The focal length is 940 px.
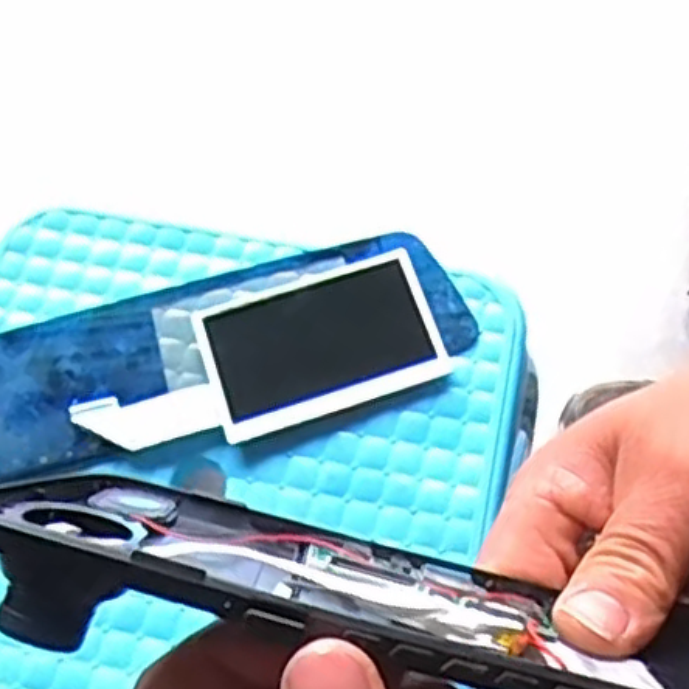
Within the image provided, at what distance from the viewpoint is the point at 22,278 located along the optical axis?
46.1 centimetres

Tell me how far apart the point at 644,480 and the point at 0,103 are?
1.399 meters

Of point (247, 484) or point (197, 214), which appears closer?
point (247, 484)

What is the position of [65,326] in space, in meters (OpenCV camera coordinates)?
(-0.131, -0.008, 0.447)

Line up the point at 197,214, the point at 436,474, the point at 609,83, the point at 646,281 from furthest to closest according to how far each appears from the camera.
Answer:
the point at 197,214
the point at 609,83
the point at 646,281
the point at 436,474

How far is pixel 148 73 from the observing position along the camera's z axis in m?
1.484

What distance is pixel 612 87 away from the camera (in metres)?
1.345

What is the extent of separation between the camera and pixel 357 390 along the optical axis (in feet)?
1.406

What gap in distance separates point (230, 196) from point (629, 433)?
1440mm

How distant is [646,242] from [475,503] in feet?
2.366

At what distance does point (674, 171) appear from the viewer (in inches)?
40.99

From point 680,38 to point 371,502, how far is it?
0.994m

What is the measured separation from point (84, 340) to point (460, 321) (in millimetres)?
176

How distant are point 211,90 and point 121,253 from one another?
1.129m

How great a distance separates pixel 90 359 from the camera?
439mm

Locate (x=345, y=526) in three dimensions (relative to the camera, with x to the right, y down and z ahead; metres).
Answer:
(0.000, 0.080, 0.408)

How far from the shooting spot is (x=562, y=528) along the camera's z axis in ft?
0.890

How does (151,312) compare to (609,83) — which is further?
(609,83)

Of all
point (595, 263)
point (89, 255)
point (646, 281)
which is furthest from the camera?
point (595, 263)

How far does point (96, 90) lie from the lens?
1.497 m

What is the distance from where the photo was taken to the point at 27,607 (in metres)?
0.204

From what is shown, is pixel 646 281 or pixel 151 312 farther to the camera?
pixel 646 281

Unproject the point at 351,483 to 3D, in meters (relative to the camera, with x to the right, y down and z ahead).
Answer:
(0.003, 0.062, 0.414)
